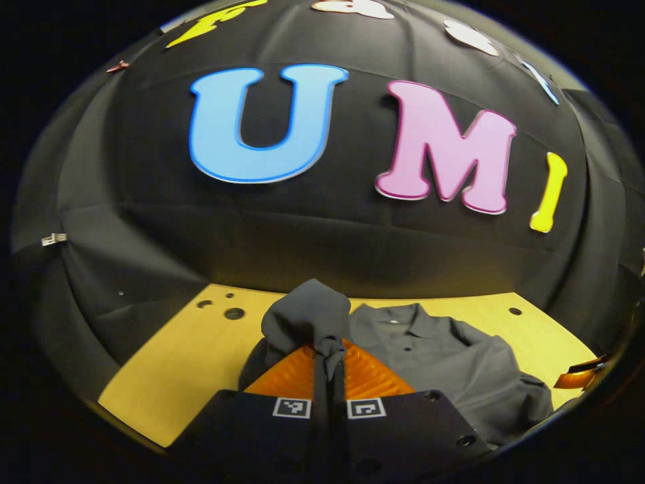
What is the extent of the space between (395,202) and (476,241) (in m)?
0.253

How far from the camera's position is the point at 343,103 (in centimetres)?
32.9

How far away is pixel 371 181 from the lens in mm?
391

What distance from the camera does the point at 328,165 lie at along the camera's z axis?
380 millimetres

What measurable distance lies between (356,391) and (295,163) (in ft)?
1.285

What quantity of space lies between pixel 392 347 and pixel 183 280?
0.598 m

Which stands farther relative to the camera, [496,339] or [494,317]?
[494,317]

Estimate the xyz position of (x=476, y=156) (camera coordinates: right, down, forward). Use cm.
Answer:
(33.0, -21.4, 34.1)

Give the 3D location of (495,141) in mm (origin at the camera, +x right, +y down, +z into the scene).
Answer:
(391, -266, 318)

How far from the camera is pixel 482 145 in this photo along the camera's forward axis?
328mm

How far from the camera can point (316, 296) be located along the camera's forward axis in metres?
0.145

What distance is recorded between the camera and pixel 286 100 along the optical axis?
0.323 metres

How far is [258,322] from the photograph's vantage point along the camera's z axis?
437 millimetres

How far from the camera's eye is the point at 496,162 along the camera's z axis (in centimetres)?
33.8

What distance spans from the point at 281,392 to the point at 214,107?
498 millimetres

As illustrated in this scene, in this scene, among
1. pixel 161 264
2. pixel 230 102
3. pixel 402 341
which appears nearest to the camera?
pixel 230 102

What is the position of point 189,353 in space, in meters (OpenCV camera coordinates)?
(-0.254, 0.234, 0.296)

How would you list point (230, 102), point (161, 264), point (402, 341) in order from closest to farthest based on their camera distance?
point (230, 102), point (402, 341), point (161, 264)

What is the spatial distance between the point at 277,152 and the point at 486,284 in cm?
69.4

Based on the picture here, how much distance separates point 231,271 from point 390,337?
43.4 cm

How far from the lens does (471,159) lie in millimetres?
346

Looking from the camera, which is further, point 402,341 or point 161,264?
point 161,264
